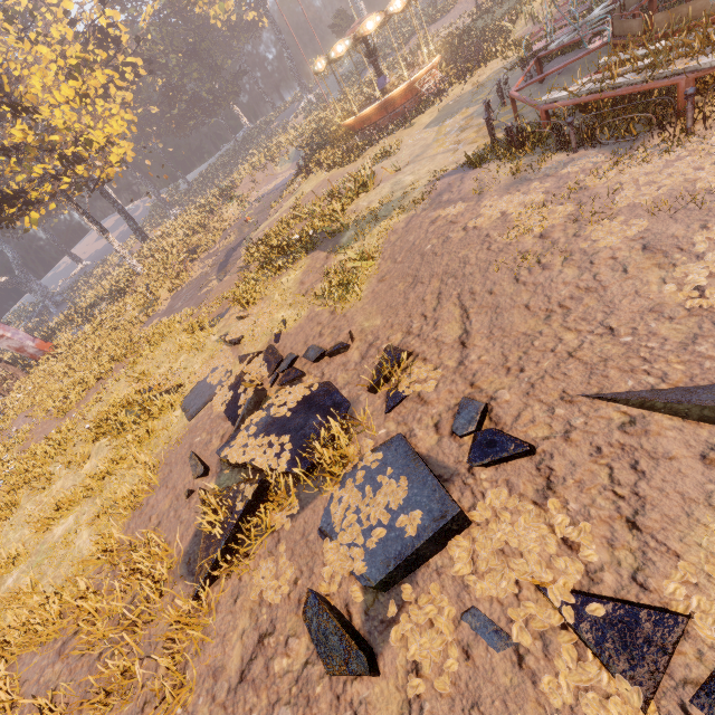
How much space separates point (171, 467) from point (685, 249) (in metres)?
9.97

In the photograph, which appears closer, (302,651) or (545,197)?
(302,651)

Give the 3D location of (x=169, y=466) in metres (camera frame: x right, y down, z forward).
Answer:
(-4.30, 2.49, 8.16)

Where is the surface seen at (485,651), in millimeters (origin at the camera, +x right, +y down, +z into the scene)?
(1135, 2612, 3172)

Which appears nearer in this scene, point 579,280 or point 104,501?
point 579,280

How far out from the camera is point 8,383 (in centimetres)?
2505

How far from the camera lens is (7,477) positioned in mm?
11148

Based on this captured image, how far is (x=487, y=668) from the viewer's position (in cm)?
309

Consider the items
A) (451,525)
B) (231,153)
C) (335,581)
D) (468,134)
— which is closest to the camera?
(451,525)

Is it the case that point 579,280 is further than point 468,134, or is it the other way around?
point 468,134

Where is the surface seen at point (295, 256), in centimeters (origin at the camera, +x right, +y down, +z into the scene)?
(-228, -373, 1317)

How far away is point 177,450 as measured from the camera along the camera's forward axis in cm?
848

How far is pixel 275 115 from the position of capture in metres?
68.6

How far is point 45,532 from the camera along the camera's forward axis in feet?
29.6

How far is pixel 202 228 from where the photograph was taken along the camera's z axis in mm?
34562

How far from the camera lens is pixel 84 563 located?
261 inches

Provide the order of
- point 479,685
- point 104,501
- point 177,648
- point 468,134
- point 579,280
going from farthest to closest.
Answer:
point 468,134 > point 104,501 > point 579,280 > point 177,648 > point 479,685

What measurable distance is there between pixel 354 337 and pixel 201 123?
2847 inches

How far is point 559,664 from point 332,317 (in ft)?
24.5

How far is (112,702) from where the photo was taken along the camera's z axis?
15.0 feet

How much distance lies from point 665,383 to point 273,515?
17.6 feet

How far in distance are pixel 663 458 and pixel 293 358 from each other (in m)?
6.79

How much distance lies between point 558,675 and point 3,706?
25.8ft
